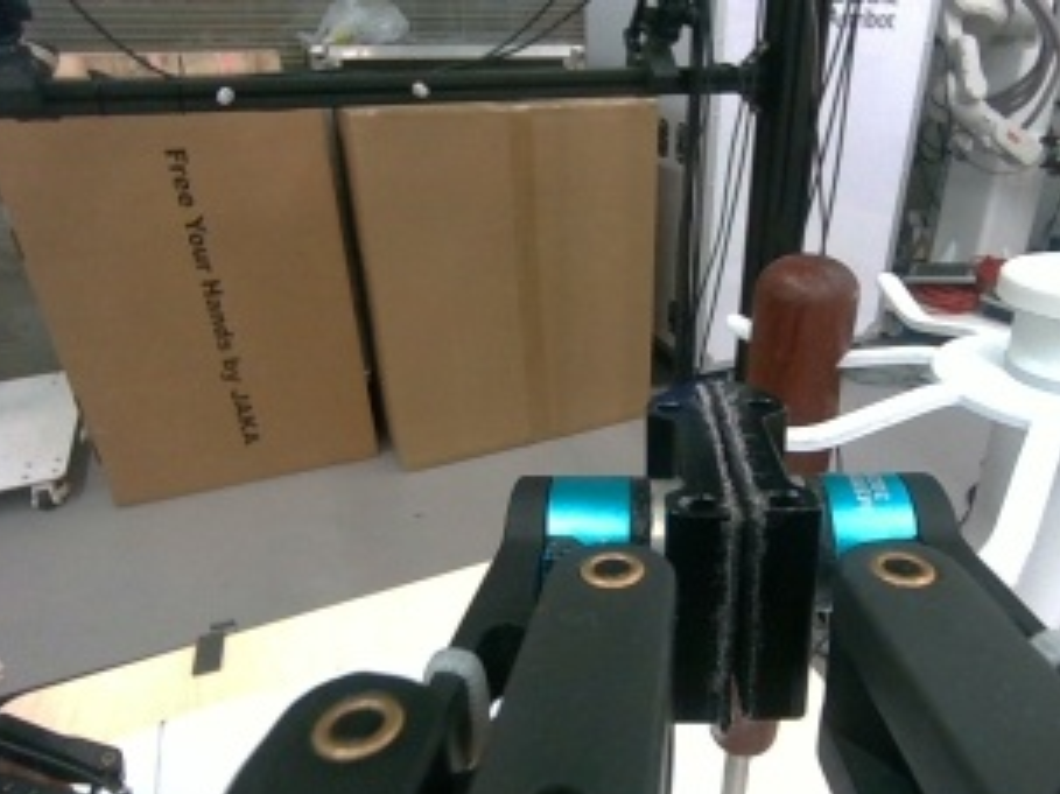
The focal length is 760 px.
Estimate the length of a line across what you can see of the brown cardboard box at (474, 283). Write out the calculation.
True span ~ 73.4 cm
Opposite edges: (367, 289), (650, 274)
Apparent span = sqrt((650 - 367)**2 + (289 - 274)**2) = 283 px
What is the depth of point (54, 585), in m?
1.59
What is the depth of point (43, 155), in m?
1.44
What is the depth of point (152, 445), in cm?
177.7
